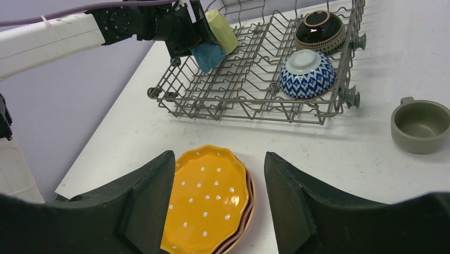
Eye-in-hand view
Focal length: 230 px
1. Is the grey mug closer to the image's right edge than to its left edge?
yes
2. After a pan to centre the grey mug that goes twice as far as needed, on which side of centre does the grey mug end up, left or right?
left
